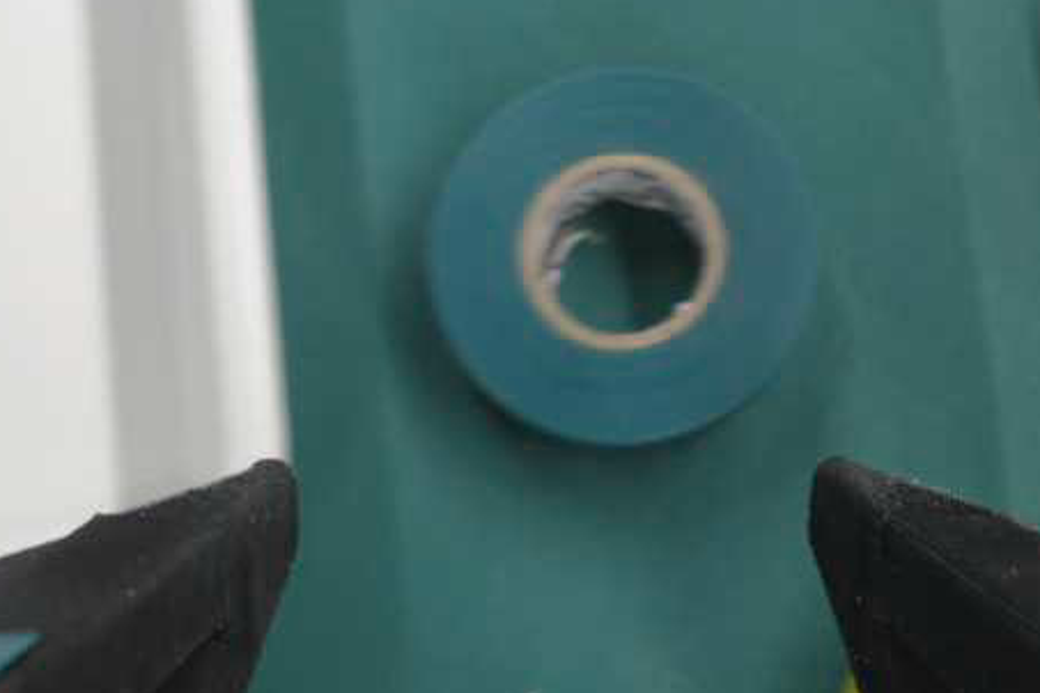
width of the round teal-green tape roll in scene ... 2.7 in
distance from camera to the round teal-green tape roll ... 10.6 in
